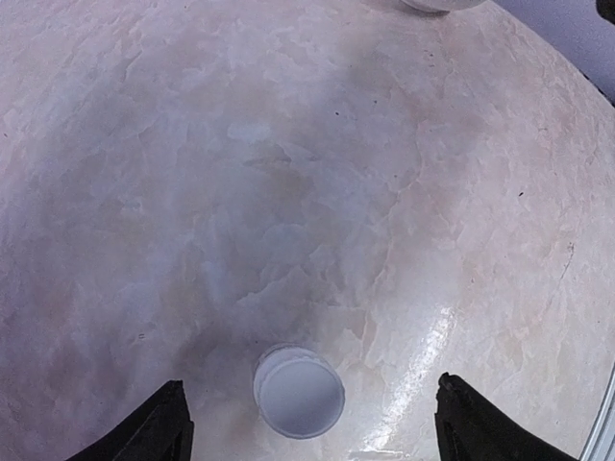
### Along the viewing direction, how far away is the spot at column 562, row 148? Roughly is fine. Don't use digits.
twenty-three centimetres

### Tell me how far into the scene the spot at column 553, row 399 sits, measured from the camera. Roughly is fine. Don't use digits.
seventeen centimetres

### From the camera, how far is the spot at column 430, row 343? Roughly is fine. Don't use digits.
seventeen centimetres

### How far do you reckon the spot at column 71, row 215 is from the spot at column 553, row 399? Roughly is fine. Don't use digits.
thirty-three centimetres

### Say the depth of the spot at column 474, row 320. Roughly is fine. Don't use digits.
eighteen centimetres

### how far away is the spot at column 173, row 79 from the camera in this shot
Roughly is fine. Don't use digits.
nineteen centimetres

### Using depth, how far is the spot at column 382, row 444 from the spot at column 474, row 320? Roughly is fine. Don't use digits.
nine centimetres

